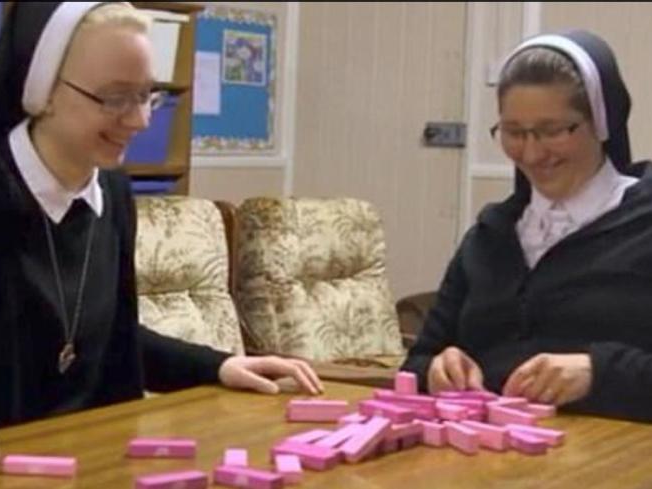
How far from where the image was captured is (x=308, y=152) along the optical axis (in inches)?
235

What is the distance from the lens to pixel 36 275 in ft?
6.70

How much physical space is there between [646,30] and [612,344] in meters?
3.12

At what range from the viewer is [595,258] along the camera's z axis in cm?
236

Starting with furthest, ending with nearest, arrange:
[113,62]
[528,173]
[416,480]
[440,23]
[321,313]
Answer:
[440,23] → [321,313] → [528,173] → [113,62] → [416,480]

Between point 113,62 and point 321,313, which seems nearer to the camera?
point 113,62

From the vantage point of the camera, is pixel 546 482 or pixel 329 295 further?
pixel 329 295

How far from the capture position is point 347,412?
202 centimetres

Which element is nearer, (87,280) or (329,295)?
(87,280)

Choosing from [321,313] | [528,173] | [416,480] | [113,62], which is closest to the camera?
[416,480]

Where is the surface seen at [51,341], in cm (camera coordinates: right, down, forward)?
(-40, 14, 205)

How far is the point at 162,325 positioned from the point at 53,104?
144 cm

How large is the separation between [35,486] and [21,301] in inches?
19.4

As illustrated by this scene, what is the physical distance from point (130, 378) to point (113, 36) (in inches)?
21.3

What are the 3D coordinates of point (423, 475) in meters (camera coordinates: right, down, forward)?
(0.12, 0.28, 1.73)

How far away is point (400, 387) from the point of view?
2.16 m

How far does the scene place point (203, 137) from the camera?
5.40m

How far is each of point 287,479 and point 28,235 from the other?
623mm

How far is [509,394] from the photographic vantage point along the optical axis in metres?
2.19

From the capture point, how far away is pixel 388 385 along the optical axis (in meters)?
2.70

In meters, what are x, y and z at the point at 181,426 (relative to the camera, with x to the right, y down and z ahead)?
(-0.20, 0.25, 1.94)

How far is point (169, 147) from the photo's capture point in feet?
15.6

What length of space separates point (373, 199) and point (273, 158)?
0.45 metres
